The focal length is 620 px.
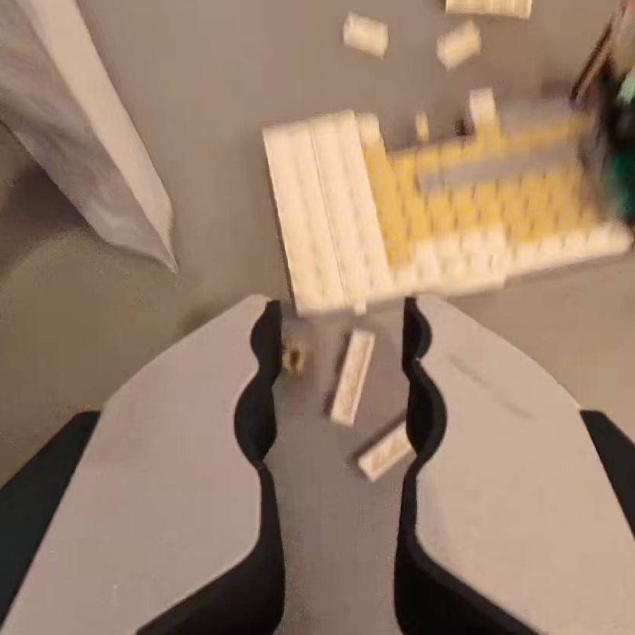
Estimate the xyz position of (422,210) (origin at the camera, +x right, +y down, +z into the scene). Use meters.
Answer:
(0.037, -0.036, 0.209)

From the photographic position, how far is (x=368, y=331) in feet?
0.728

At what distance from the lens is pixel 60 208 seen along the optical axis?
24.2 centimetres

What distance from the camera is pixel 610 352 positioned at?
21.2 centimetres

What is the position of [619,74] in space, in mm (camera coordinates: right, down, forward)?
(94, -74, 189)

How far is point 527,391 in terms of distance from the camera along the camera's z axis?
9.6 cm

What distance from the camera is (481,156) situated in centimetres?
21.0

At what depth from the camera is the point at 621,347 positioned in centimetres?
21.2

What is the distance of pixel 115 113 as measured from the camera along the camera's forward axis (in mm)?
170

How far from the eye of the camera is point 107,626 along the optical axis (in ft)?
0.211

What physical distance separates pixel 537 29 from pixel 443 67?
0.130ft

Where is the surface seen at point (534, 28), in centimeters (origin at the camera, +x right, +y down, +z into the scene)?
(8.6, -11.1, 24.0)

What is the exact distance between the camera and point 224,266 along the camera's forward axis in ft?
0.760
